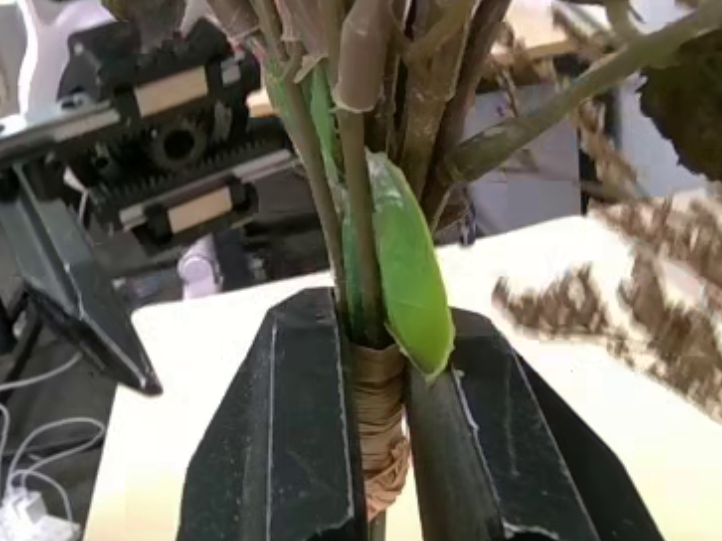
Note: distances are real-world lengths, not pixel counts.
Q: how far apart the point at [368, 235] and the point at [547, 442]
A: 2.6 cm
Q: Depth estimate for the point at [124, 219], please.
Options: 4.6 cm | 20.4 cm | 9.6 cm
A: 20.4 cm
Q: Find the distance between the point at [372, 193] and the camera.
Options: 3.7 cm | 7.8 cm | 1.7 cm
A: 7.8 cm
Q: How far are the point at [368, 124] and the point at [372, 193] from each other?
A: 0.7 cm
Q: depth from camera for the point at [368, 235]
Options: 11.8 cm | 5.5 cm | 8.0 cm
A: 8.0 cm
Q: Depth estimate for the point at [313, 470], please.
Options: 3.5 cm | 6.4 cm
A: 6.4 cm
